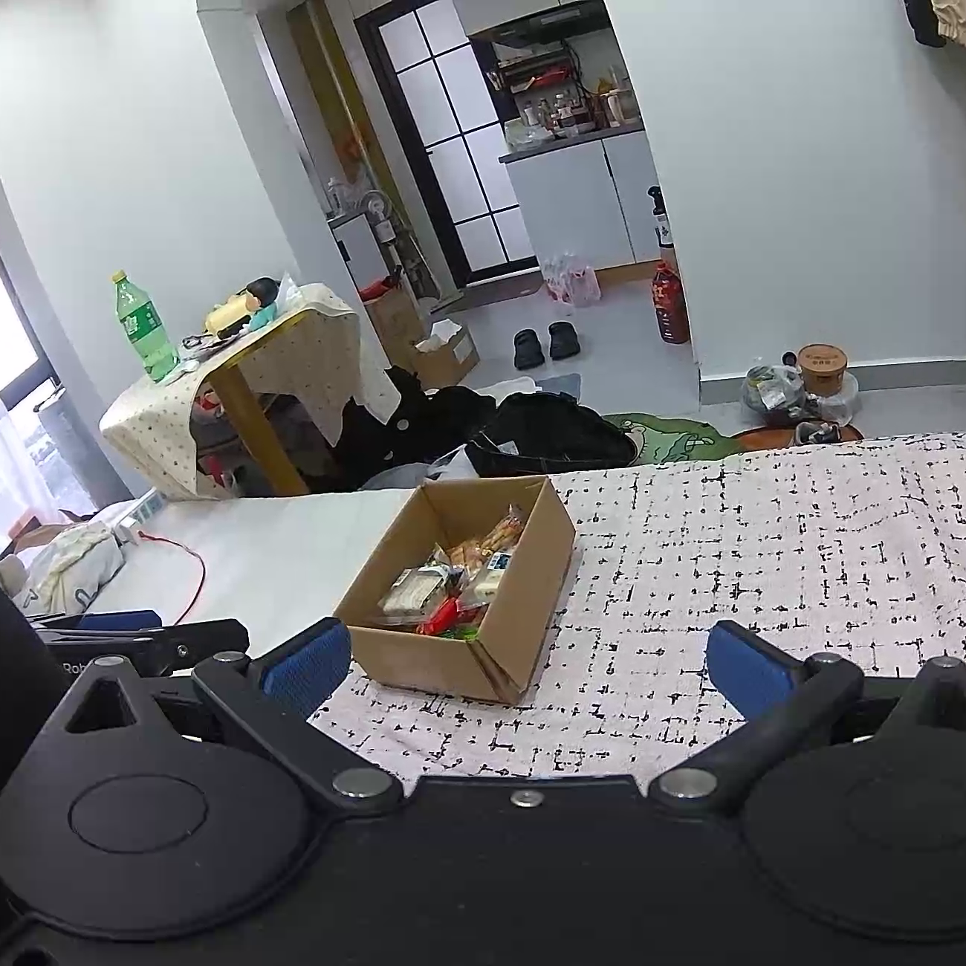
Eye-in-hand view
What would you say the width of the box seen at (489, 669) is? Roughly 188 millimeters
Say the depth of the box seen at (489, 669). Roughly 419 millimeters
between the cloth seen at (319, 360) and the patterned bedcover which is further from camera The cloth
